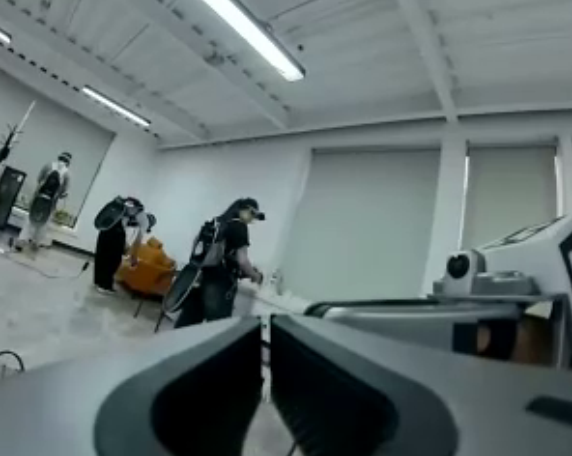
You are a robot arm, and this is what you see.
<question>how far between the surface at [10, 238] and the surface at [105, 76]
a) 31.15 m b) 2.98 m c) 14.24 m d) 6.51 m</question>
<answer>b)</answer>
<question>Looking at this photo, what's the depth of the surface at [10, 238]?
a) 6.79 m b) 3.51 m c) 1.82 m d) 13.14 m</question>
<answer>b)</answer>
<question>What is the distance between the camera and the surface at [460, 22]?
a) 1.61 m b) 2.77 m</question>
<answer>a)</answer>
